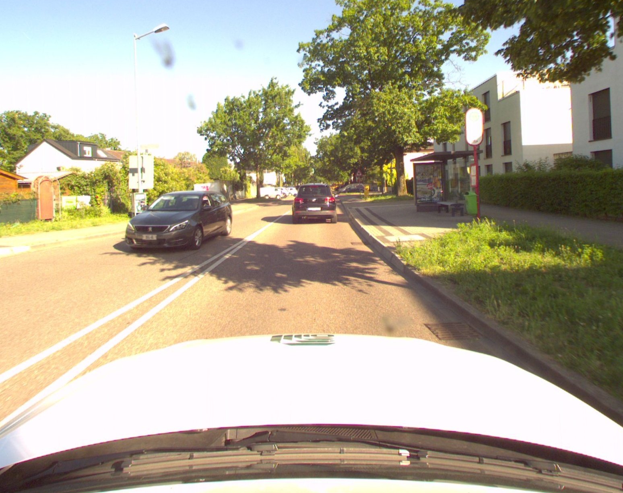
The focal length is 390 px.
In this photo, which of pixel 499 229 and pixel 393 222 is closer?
pixel 499 229

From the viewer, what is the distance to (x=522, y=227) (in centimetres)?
976

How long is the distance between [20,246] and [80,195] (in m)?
10.6

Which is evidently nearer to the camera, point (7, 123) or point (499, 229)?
point (499, 229)

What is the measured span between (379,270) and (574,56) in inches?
172

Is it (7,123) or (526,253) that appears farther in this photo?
(7,123)

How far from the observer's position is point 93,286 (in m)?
6.29

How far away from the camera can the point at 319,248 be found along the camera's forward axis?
998 cm

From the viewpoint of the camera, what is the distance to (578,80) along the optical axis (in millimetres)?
4689

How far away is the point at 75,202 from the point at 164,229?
11068 mm

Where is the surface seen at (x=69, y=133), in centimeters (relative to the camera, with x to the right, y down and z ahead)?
(-4516, -2063, 6863)

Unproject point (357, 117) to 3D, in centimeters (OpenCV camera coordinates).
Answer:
(356, -982, 2908)

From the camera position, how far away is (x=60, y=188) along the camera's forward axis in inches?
720

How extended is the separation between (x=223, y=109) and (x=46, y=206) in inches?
1060

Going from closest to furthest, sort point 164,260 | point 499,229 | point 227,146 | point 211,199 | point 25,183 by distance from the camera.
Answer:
point 164,260
point 499,229
point 211,199
point 25,183
point 227,146

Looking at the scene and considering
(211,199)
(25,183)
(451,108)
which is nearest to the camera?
(211,199)

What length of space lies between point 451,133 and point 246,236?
56.8ft

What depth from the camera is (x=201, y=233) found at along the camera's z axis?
33.4ft

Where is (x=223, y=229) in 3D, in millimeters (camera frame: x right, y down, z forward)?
(-2731, -529, 11948)

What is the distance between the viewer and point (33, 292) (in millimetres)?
5893

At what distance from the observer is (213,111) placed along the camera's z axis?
43.7 metres

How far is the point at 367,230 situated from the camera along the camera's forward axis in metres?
12.0

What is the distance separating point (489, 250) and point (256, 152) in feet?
123
